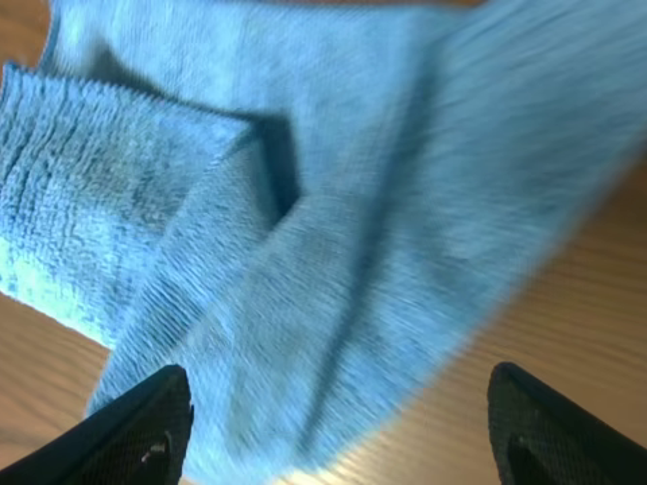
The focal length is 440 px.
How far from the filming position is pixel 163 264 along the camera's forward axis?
0.173 metres

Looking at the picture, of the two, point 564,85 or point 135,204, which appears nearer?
point 564,85

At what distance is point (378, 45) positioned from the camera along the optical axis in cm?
15.3

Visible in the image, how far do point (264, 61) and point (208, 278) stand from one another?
0.282 ft

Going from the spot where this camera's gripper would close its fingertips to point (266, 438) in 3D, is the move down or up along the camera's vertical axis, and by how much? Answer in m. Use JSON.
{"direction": "down", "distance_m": 0.042}

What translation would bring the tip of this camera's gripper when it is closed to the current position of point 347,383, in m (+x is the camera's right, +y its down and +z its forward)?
(0.007, 0.019, 0.071)

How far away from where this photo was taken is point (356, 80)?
6.18 inches

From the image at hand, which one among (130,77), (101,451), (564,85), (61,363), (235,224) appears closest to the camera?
(101,451)

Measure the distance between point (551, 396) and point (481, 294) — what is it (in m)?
0.080

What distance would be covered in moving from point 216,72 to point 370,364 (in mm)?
129

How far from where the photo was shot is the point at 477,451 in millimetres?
159

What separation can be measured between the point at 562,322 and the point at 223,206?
12.8 centimetres

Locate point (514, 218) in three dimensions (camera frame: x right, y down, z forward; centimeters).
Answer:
(6.4, -0.8, 14.5)

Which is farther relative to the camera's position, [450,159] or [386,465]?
[386,465]

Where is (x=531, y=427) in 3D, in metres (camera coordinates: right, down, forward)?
(0.036, 0.032, 0.075)

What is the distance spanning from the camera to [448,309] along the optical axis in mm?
156

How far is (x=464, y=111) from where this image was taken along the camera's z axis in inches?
5.77

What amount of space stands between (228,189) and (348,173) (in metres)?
0.047

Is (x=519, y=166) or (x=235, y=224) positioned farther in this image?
(x=235, y=224)

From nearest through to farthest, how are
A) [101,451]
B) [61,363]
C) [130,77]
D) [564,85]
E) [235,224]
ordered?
[101,451] → [564,85] → [235,224] → [130,77] → [61,363]

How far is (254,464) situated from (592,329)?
13.5cm

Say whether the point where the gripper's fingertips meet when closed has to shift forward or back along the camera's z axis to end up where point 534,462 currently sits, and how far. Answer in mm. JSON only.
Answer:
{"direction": "back", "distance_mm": 17}

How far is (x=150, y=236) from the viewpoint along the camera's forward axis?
0.577ft

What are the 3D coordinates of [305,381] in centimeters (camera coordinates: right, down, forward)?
(-0.7, 5.2, 16.5)

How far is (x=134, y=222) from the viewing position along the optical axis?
0.177m

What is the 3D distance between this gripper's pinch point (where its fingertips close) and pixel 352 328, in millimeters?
67

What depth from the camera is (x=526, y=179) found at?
0.143m
